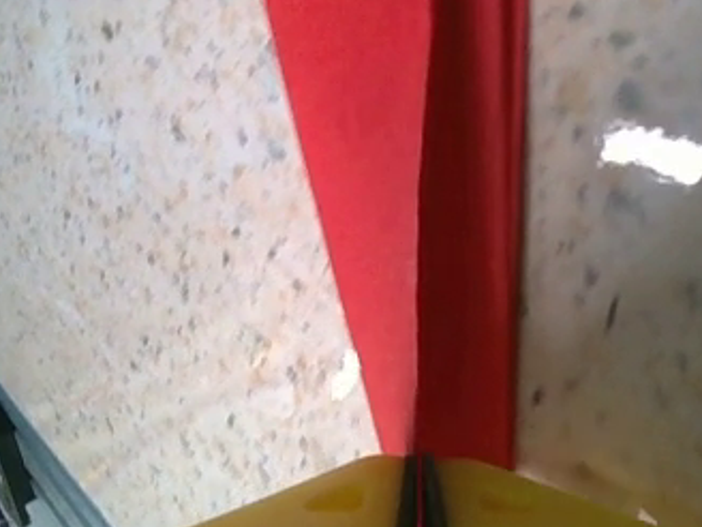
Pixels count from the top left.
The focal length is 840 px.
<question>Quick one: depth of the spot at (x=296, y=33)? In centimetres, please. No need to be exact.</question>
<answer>I'd say 10 centimetres.</answer>
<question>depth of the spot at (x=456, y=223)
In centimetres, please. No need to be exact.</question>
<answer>The camera is 9 centimetres from the spot at (x=456, y=223).</answer>
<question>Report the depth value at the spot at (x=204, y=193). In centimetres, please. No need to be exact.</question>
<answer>Roughly 14 centimetres from the viewpoint.</answer>
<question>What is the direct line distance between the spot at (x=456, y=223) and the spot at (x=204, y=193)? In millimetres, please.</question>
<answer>63 millimetres</answer>
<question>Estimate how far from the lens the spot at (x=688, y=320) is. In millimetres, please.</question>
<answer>The depth is 72 millimetres.</answer>
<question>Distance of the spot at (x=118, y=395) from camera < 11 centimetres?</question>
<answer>No.</answer>
